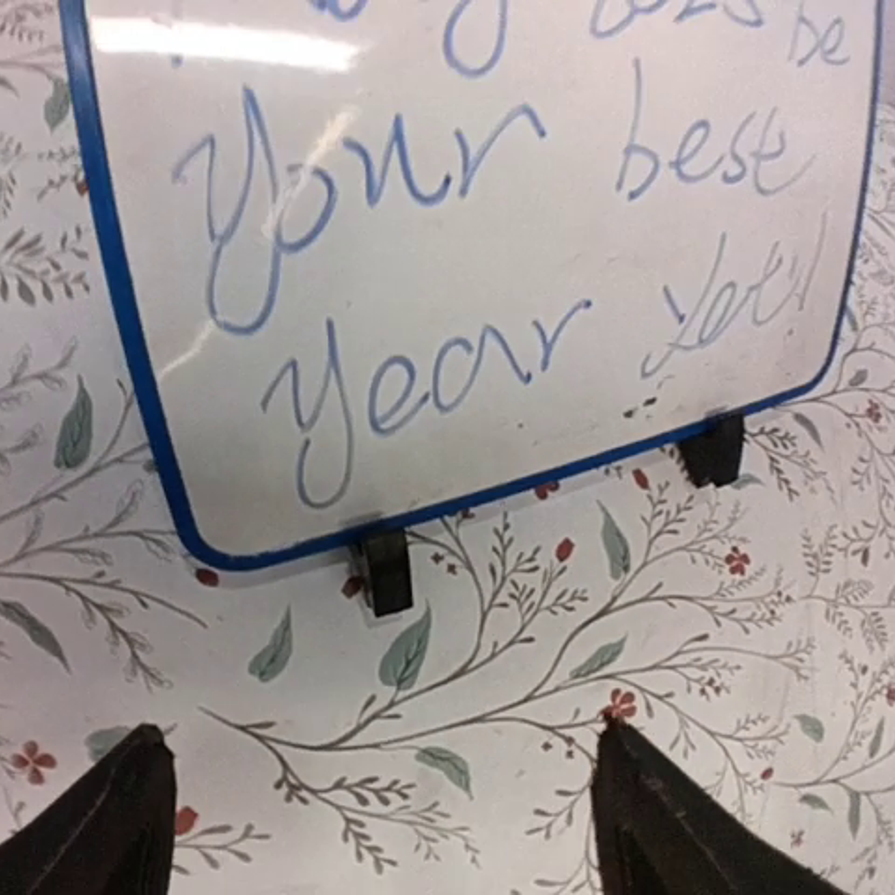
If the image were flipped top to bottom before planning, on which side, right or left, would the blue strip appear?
left
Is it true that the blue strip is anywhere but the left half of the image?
no
